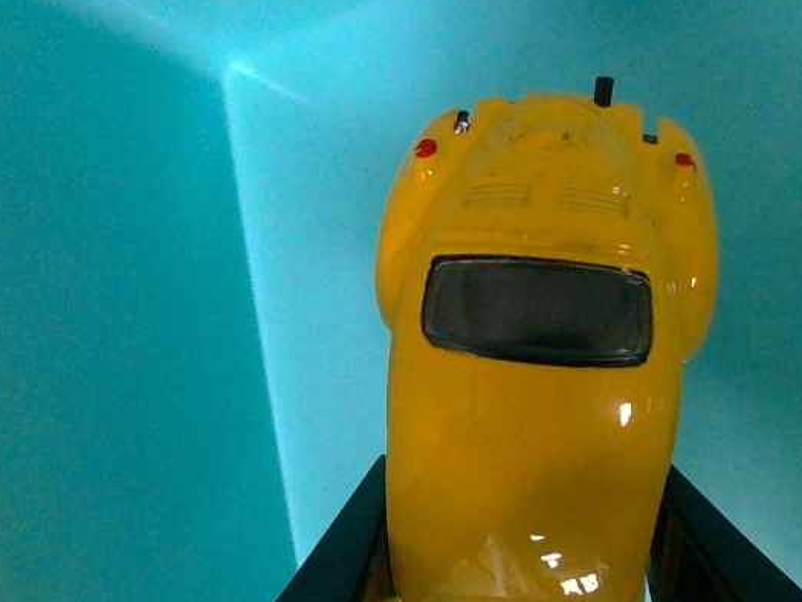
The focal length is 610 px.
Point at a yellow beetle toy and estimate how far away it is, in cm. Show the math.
Pixel: (529, 417)
Edge pixels: (390, 355), (679, 412)
Size in pixels = √((679 − 390)² + (412 − 355)²) = 295 px
Real size ≈ 3.6 cm
Distance from the camera = focal length × real size / size in pixels = 610 × 3.6 / 295 = 7.4 cm
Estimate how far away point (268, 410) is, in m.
0.195
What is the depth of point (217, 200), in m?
0.188
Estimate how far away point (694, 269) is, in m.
0.079
